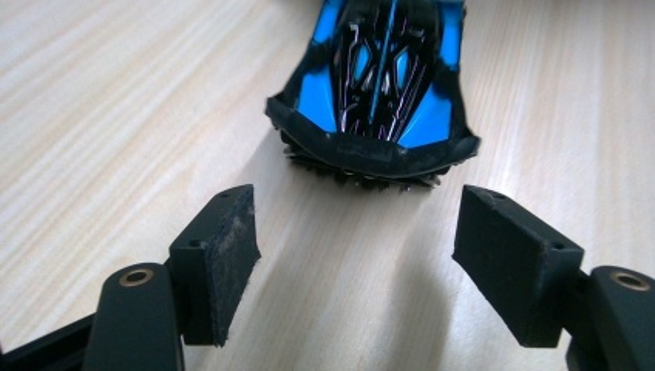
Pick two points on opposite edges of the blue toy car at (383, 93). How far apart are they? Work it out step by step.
True size ≈ 5.3 cm
Edge pixels: (278, 93), (461, 93)
Apparent size = 461 - 278 = 183 px
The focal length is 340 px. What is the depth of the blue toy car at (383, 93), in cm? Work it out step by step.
Depth = focal length * true size / apparent size = 340 * 5.3 / 183 = 9.8 cm
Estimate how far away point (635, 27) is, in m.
0.182
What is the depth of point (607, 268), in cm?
6.3
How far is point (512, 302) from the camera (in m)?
0.074
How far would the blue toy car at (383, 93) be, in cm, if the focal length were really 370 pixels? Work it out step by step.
Depth = focal length * true size / apparent size = 370 * 5.3 / 183 = 10.7 cm
